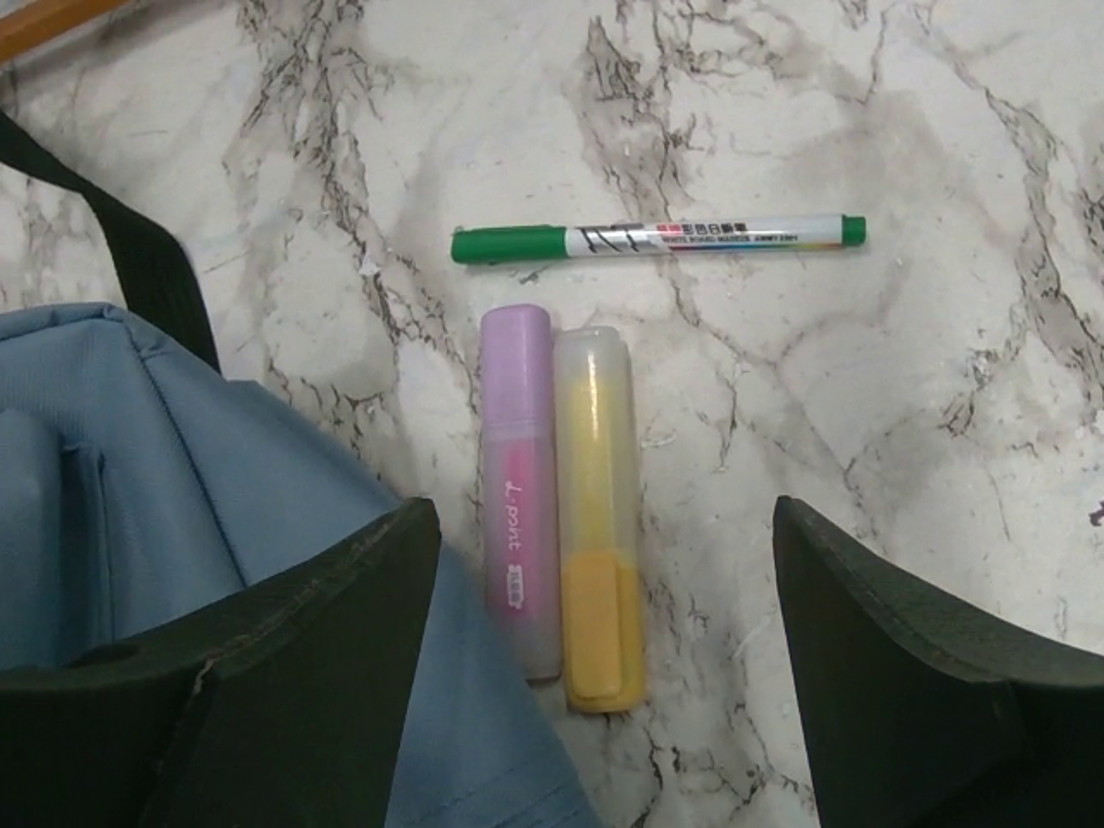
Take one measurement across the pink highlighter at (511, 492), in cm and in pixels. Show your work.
Real size ≈ 2.3 cm
Edge pixels: (483, 494), (555, 491)
Apparent size = sqrt((555 - 483)^2 + (494 - 491)^2) = 72 px
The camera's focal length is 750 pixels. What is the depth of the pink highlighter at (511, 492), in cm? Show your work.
Depth = focal length * real size / apparent size = 750 * 2.3 / 72 = 24.0 cm
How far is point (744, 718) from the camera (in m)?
0.217
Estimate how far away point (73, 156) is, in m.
0.330
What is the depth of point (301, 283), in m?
0.287
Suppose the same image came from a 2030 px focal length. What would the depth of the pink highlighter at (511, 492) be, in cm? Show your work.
Depth = focal length * real size / apparent size = 2030 * 2.3 / 72 = 64.8 cm
